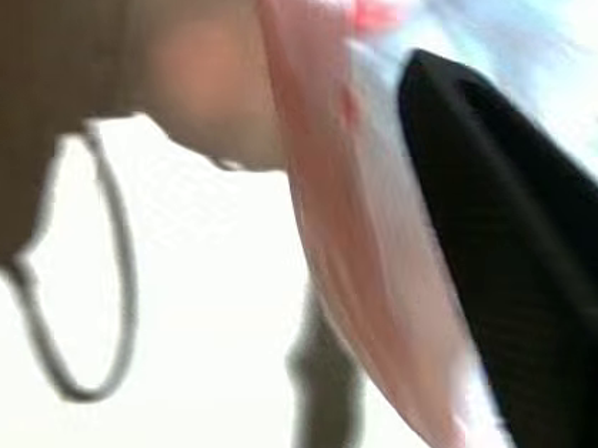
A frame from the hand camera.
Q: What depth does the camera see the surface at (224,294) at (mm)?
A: 462 millimeters.
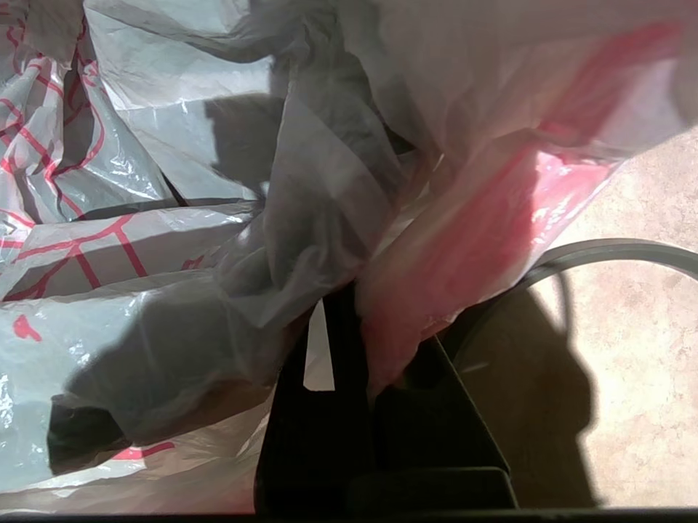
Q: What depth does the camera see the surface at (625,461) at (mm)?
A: 365 millimeters.
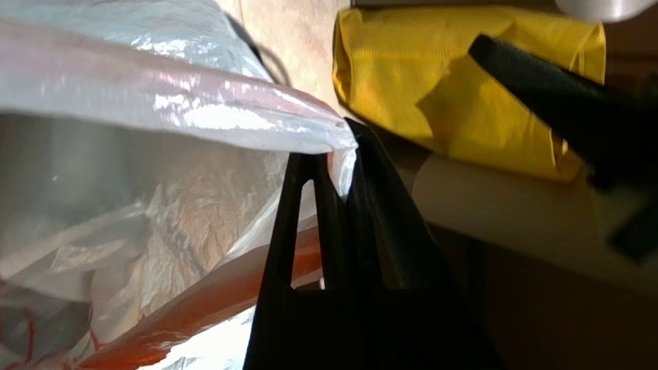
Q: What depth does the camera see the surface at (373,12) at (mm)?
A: 752 millimeters.
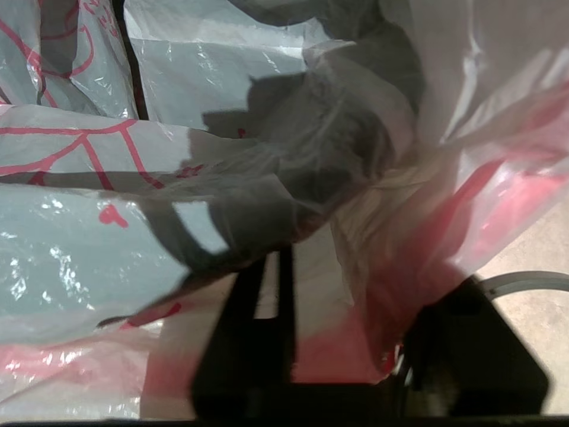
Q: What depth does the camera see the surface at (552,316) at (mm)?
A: 335 millimeters.
